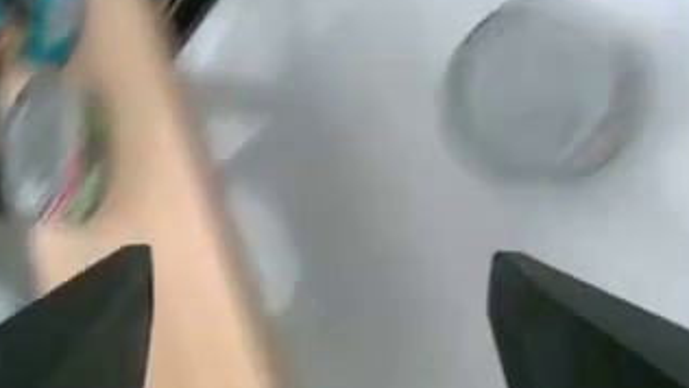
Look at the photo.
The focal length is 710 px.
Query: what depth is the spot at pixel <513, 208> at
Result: 38.8 cm.
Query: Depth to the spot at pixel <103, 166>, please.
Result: 39.6 cm.
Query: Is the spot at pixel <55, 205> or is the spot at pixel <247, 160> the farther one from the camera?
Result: The spot at pixel <247, 160>.
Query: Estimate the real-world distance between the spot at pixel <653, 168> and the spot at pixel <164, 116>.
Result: 23.5 cm.
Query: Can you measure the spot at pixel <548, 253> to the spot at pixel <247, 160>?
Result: 26.0 cm.
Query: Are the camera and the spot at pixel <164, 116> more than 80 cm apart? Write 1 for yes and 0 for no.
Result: 0
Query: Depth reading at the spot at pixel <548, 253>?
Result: 37.4 cm.
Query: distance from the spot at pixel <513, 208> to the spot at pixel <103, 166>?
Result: 22.9 cm.
